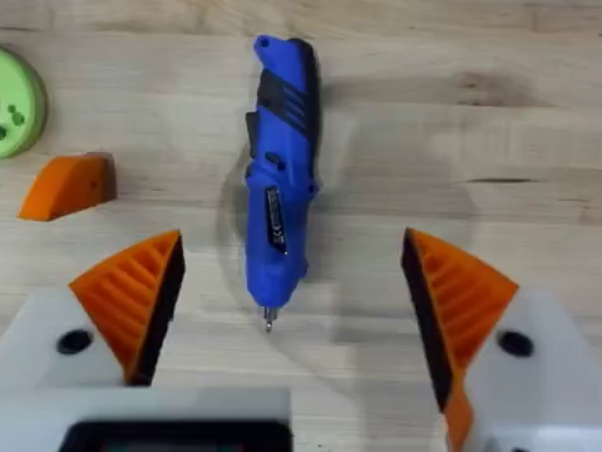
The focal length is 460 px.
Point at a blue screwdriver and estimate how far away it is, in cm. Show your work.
Location: (284, 123)
Endpoints: (279, 309), (285, 41)
Span in the image = √((285 - 279)² + (309 - 41)²) = 268 px
Physical span ≈ 19.9 cm
Depth = focal length × physical span / span in the image = 460 × 19.9 / 268 = 34.2 cm
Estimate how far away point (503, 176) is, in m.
0.37
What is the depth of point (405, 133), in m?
0.37
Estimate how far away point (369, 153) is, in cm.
37.0
